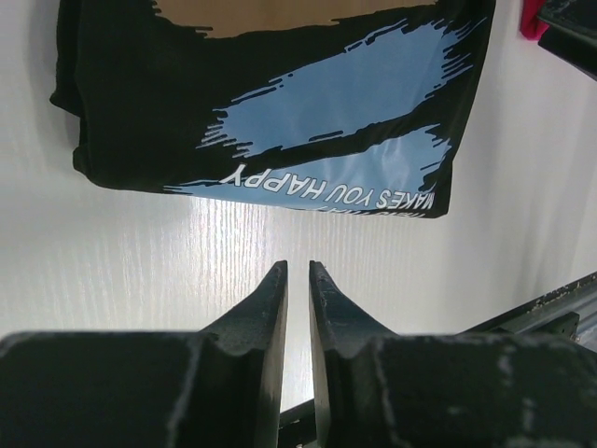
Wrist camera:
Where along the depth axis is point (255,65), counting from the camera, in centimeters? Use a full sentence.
The estimated depth of point (255,65) from the camera is 15.3 centimeters.

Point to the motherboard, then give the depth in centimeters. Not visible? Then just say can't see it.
can't see it

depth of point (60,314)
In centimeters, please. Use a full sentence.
From where the picture was taken, point (60,314) is about 16.5 centimeters away.

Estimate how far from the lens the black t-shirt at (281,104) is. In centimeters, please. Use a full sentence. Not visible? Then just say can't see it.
The scene depth at the black t-shirt at (281,104) is 16.3 centimeters.

